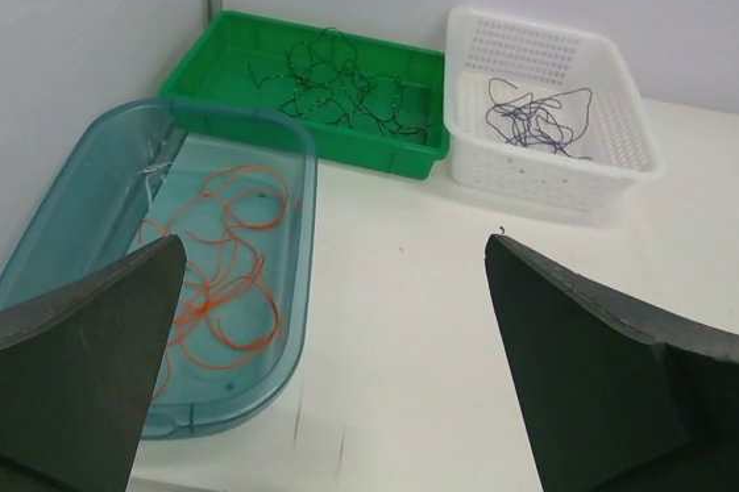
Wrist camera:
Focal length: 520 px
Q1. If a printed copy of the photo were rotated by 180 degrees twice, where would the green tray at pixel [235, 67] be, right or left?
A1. Left.

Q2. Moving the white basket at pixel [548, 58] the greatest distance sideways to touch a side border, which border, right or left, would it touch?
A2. Left.

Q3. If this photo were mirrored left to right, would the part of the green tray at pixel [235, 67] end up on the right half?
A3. Yes.

